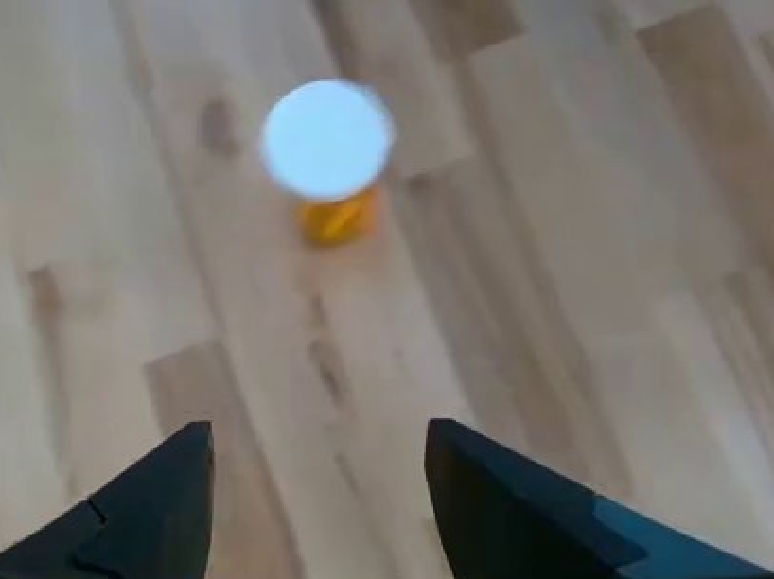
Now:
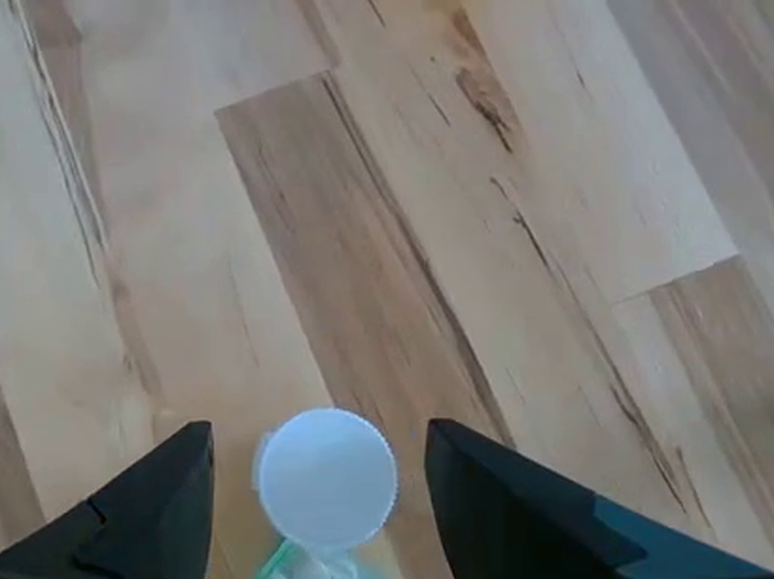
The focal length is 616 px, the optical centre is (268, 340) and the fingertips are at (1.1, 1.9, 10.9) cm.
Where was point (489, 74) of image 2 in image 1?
[331, 344]
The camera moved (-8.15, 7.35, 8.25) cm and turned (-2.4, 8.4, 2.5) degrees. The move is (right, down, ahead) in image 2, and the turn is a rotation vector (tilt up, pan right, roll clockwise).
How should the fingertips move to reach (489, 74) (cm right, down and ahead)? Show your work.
Same point in image 1: (331, 344)
Lens distortion: small
Without the rotation = (331, 344) rotated by (2.4, -8.4, -2.5) degrees = (240, 317)
Shift in x = 240 - 489 = -249 px
Pixels from centre = 240 - 268 = -28 px
Depth = (focal length · move right - pixels from centre · move ahead) / shift = (616 · (-8.15) - (-28) · 8.25) / (-249) = (-5020.4 - (-231)) / (-249) = -4789.4 / (-249) = 19.2 cm
Right of the camera ≈ 7.0 cm
Down from the camera ≈ -8.4 cm
Offset = (right, down, depth) - fingertips = (7.0, -8.4, 19.2) - (1.1, 1.9, 10.9) = (5.9, -10.3, 8.3) cm
Is that point where the fingertips would close? no
